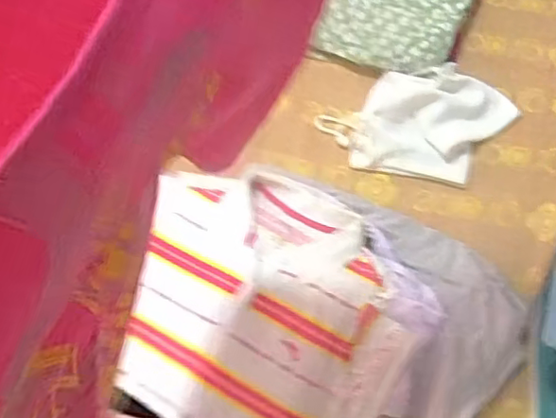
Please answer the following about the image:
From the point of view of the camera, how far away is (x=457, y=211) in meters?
0.798

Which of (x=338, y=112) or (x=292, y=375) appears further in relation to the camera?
(x=338, y=112)

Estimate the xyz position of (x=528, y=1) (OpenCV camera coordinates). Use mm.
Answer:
(404, -339, 873)

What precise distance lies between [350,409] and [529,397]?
0.735 ft

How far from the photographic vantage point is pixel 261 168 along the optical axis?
0.836 m

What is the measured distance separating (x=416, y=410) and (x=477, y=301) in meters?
0.147

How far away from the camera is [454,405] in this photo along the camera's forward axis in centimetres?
72.1

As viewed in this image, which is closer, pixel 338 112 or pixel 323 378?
pixel 323 378

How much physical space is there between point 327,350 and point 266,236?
164mm

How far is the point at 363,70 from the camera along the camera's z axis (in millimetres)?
875

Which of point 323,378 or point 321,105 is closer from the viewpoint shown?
point 323,378

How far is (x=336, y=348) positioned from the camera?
2.431 feet

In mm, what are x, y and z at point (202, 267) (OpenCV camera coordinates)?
(-90, 69, 822)

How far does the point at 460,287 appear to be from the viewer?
2.489ft

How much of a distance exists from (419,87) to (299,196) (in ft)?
0.756

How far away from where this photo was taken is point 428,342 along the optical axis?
0.739m

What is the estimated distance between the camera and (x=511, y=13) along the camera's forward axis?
0.873m

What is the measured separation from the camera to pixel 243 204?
0.823 metres

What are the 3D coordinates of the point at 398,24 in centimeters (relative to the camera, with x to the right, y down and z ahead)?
(17.7, -27.8, 84.4)

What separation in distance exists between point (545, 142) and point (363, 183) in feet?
0.902

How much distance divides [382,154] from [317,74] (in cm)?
16.8
